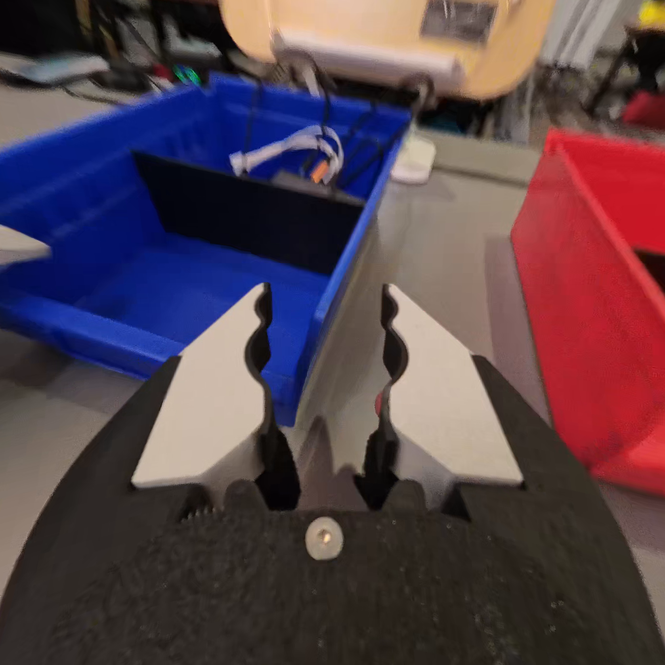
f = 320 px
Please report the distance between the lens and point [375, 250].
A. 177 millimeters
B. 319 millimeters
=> B. 319 millimeters
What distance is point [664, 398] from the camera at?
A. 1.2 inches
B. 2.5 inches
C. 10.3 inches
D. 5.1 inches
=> D. 5.1 inches
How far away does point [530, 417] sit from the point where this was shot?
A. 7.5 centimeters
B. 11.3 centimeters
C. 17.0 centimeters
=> A. 7.5 centimeters
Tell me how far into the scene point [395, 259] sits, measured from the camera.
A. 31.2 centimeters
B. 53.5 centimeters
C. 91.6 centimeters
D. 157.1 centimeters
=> A. 31.2 centimeters
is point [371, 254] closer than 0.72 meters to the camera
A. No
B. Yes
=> B. Yes
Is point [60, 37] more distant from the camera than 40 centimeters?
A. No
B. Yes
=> B. Yes
